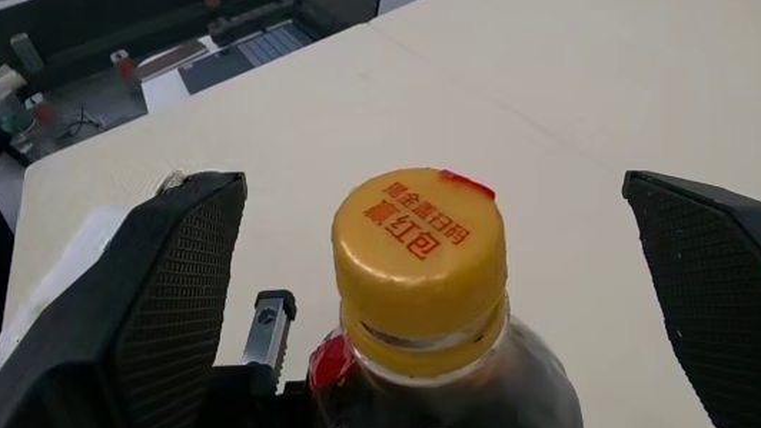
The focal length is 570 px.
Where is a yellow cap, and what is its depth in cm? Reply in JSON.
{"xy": [418, 236], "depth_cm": 8.7}
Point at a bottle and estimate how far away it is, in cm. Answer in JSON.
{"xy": [431, 382], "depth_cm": 9.4}
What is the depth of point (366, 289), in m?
0.08
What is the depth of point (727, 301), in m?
0.07
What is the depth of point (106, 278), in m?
0.07
